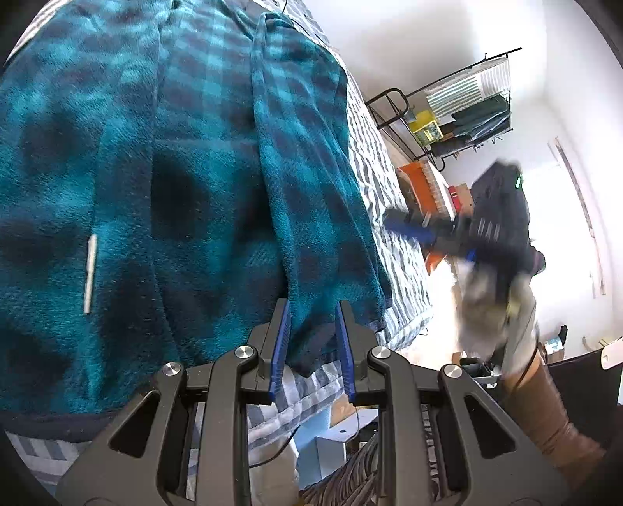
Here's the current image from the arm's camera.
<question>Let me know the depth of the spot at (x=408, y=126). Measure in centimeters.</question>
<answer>203.0</answer>
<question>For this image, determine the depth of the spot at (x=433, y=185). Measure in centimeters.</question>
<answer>163.2</answer>
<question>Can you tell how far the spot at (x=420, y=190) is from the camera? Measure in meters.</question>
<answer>1.709</answer>
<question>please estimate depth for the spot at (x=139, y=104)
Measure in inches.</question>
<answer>3.3</answer>
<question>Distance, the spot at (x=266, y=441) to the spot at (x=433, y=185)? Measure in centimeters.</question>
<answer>188.4</answer>
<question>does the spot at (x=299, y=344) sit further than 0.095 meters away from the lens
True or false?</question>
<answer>true</answer>
